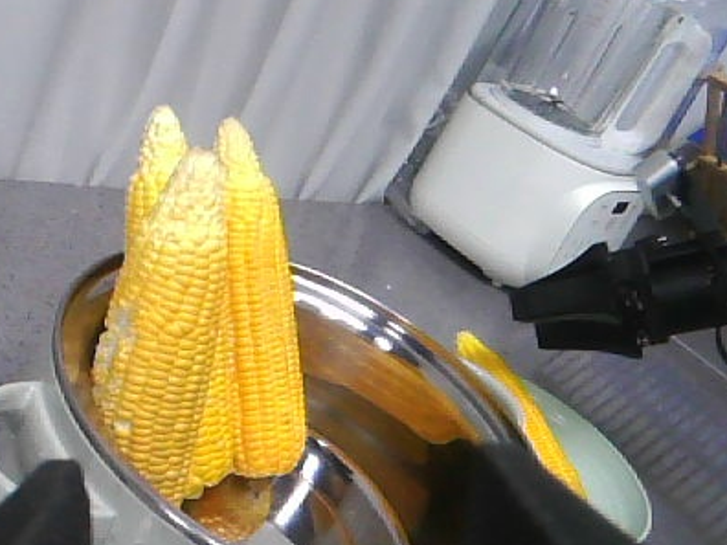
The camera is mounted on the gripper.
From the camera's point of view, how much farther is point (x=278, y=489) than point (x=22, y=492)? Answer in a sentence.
Taking point (x=22, y=492) as the reference, point (x=278, y=489) is farther away by 380 millimeters.
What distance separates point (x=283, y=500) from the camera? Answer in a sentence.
The z-distance from the camera to point (x=283, y=500) is 480 millimeters.
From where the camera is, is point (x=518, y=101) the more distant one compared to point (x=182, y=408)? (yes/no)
yes
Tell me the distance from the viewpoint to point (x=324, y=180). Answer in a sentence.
The image puts point (x=324, y=180) at a depth of 1000 millimeters.
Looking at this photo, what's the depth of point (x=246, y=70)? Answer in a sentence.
Measured from the camera, point (x=246, y=70) is 837 millimeters away.
